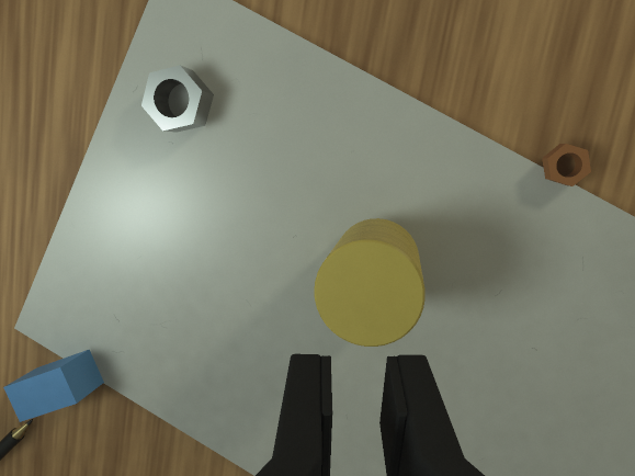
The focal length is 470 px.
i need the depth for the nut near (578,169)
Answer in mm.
240mm

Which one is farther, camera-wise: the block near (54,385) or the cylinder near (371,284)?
the block

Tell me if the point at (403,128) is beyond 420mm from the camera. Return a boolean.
false

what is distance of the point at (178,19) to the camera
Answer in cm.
27.0cm

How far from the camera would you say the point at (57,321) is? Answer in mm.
318mm

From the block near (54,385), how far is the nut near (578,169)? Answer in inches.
12.8in

